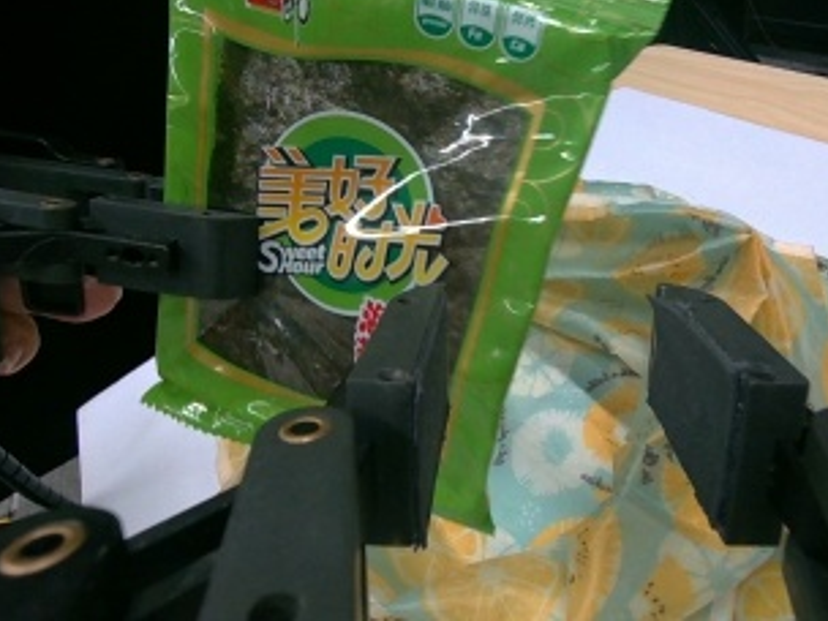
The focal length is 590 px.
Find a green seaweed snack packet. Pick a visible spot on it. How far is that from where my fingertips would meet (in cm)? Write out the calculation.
Where the fingertips would meet: at (546, 328), depth ≈ 11.2 cm
Green seaweed snack packet: at (388, 93), depth ≈ 14.4 cm
Forward = object depth − fingertip depth = 14.4 − 11.2 = 3.2 cm
Right of the fingertips ≈ -3.6 cm
Down from the fingertips ≈ -5.5 cm
Straight-line distance = √(forward² + right² + down²) = √(3.2² + (-3.6)² + (-5.5)²) = 7.3 cm
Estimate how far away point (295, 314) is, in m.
0.161
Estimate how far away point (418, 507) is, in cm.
7.6
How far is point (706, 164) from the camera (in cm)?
39.5
